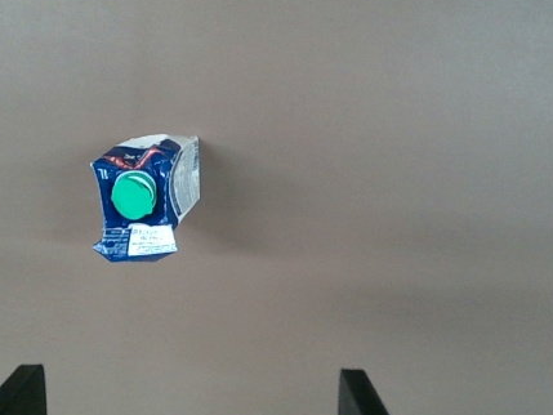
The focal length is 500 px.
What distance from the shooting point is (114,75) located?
1.694ft

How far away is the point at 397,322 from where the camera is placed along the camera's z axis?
1.978 feet

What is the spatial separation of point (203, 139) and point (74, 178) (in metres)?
0.15

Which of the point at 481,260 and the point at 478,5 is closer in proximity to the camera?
the point at 478,5

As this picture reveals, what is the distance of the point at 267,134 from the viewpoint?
0.54 metres

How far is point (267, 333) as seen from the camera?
23.47 inches

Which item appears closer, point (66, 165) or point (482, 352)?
point (66, 165)

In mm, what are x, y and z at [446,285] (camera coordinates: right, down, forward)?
(195, 90, 596)

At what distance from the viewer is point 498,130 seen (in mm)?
558

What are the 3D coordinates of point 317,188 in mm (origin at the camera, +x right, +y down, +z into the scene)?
(45, -21, 560)

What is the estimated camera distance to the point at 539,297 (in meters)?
0.61

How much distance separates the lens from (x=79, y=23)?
0.50m

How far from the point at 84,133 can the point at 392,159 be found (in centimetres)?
33.8

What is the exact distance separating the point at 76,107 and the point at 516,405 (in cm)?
62.8

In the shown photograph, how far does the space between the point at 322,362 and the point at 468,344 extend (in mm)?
173

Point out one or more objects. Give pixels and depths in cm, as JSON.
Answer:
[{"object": "milk", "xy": [143, 196], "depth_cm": 34.7}]

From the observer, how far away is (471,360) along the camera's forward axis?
24.42 inches
